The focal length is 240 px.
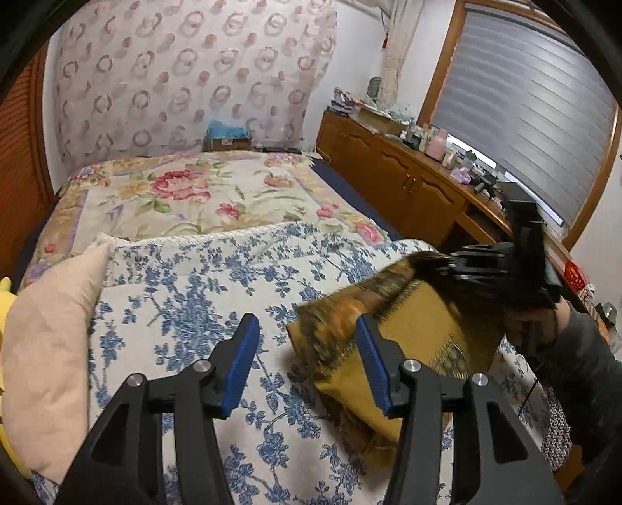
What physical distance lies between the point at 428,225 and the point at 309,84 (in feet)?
4.769

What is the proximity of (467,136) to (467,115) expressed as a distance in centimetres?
17.4

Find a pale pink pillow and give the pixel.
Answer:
[51, 342]

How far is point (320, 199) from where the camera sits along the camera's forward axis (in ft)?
3.379

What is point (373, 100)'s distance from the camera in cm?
179.5

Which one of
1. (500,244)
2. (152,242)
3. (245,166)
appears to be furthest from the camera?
(245,166)

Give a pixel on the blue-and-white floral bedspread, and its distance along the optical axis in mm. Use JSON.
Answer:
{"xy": [187, 295], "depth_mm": 226}

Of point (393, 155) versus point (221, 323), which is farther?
point (393, 155)

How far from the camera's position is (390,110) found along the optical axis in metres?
1.623

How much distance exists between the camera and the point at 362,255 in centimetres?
36.1

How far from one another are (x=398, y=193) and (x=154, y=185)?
138.4 cm

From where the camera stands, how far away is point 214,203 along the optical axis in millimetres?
826

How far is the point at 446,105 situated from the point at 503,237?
45.26 inches

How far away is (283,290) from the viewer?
0.886ft

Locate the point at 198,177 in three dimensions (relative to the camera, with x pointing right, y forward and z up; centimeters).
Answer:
(-48.8, 94.6, 35.9)

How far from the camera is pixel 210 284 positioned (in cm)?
24.7

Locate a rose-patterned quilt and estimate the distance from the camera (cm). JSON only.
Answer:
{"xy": [202, 194], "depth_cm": 85.2}

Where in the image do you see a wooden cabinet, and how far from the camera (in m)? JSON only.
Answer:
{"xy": [412, 183], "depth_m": 1.333}

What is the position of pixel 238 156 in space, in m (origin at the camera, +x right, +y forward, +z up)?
(-0.379, 1.176, 0.549)

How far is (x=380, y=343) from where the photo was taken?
0.091 metres

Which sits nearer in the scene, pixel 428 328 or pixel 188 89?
pixel 428 328
